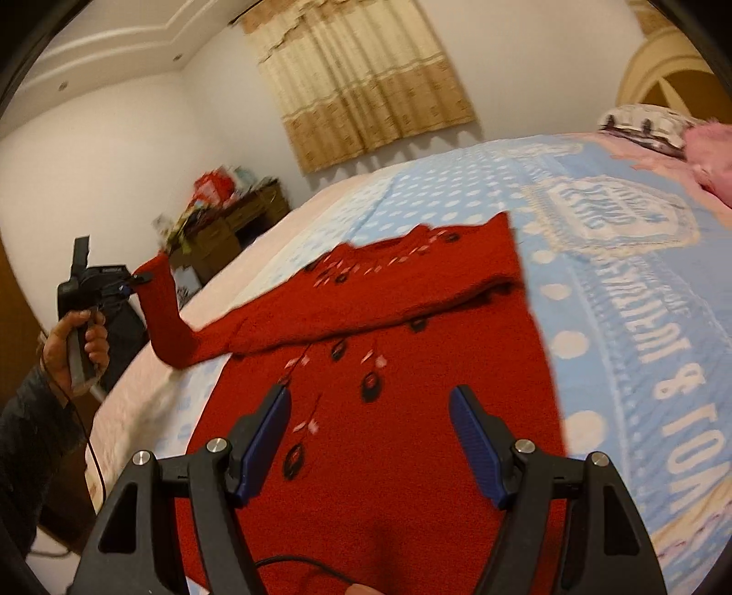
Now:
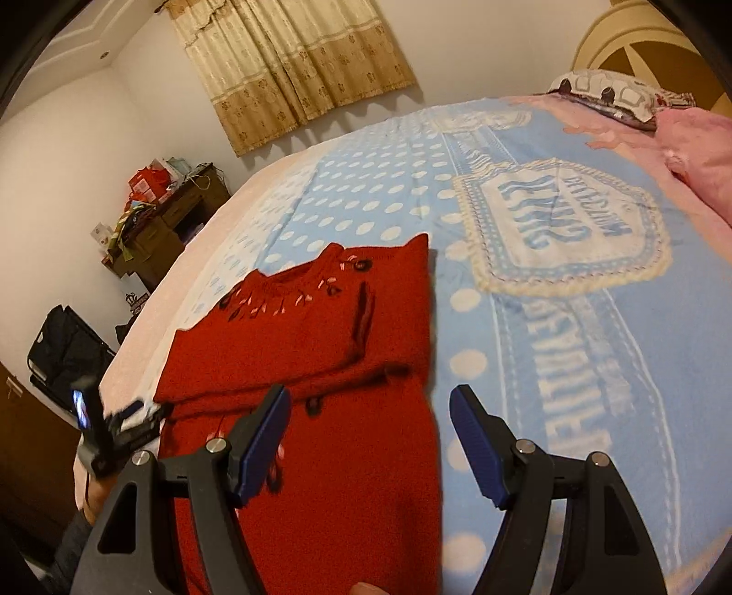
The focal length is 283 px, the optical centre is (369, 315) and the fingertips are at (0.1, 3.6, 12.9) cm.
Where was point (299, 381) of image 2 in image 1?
[396, 312]
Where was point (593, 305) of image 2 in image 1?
[644, 259]
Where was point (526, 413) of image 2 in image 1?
[608, 316]
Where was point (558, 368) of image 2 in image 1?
[626, 292]
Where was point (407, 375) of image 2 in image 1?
[508, 293]
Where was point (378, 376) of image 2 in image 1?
[481, 294]
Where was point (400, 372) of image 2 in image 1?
[502, 290]
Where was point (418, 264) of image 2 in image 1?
[504, 231]
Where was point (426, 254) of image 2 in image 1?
[508, 228]
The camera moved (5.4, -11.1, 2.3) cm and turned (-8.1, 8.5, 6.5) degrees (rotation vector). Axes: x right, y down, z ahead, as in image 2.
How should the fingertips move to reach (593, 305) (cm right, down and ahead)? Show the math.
Match in image 1: (644, 259)
Lens distortion: too large to triangulate
Depth by eye ≈ 19.3 cm
Right of the camera ≈ 19.9 cm
Down from the camera ≈ -0.9 cm
Offset = (right, down, depth) − fingertips = (19.9, -0.9, 19.3) − (0.1, 3.6, 12.9) = (19.8, -4.5, 6.4) cm
Between the fingers? no
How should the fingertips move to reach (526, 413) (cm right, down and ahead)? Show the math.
Match in image 1: (608, 316)
Lens distortion: too large to triangulate
Depth by eye ≈ 16.8 cm
Right of the camera ≈ 11.0 cm
Down from the camera ≈ 6.8 cm
Offset = (right, down, depth) − fingertips = (11.0, 6.8, 16.8) − (0.1, 3.6, 12.9) = (10.9, 3.2, 3.9) cm
Between the fingers? no
